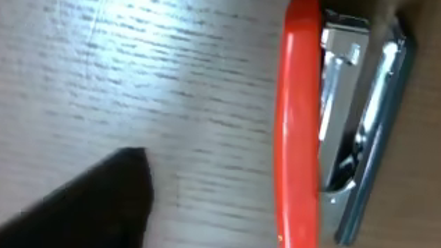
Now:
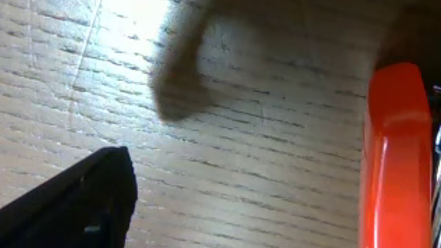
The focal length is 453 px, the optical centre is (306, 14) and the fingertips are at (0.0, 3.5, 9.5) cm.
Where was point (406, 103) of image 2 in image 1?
[304, 14]
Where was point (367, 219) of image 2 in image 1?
[279, 95]
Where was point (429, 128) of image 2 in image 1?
[317, 29]
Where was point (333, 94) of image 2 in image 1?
[263, 36]
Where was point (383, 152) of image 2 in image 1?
[289, 47]
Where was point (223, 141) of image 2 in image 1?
[194, 76]
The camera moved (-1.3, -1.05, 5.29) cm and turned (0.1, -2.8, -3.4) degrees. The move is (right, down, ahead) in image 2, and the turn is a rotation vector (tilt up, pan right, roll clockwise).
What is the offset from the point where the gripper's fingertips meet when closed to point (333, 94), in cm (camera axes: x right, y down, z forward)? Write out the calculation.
Same point in image 1: (263, 36)
Lens distortion: small
With the camera's turn undone = (263, 36) rotated by (-0.1, 2.8, 3.4) degrees = (284, 35)
Disparity in y = 35 − 94 = -59 px
Pixels from centre = 35 − 14 = 21 px
Depth = (focal length × move down − pixels from centre × move ahead) ÷ disparity = (453 × (-1.05) − 21 × 5.29) ÷ (-59) = (-475.65 − 111.09) ÷ (-59) = -586.74 ÷ (-59) = 9.9 cm
Right of the camera = (x − centre x) × depth ÷ focal length = (333 − 306) × 9.9 ÷ 453 = 0.6 cm
Down from the camera = (y − centre y) × depth ÷ focal length = (94 − 14) × 9.9 ÷ 453 = 1.7 cm
Offset = (right, down, depth) − fingertips = (0.6, 1.7, 9.9) − (0.0, 3.5, 9.5) = (0.6, -1.8, 0.4) cm
Would the fingertips close on that exact spot? maybe
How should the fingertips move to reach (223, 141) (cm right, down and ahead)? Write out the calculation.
Same point in image 1: (194, 76)
Lens distortion: small
With the camera's turn undone = (194, 76) rotated by (-0.1, 2.8, 3.4) degrees = (214, 70)
Disparity in y = 70 − 141 = -71 px
Pixels from centre = 70 − 14 = 56 px
Depth = (focal length × move down − pixels from centre × move ahead) ÷ disparity = (453 × (-1.05) − 56 × 5.29) ÷ (-71) = (-475.65 − 296.24) ÷ (-71) = -771.89 ÷ (-71) = 10.9 cm
Right of the camera = (x − centre x) × depth ÷ focal length = (223 − 306) × 10.9 ÷ 453 = -2.0 cm
Down from the camera = (y − centre y) × depth ÷ focal length = (141 − 14) × 10.9 ÷ 453 = 3.1 cm
Offset = (right, down, depth) − fingertips = (-2.0, 3.1, 10.9) − (0.0, 3.5, 9.5) = (-2.0, -0.4, 1.4) cm
Would the fingertips close on that exact spot? maybe
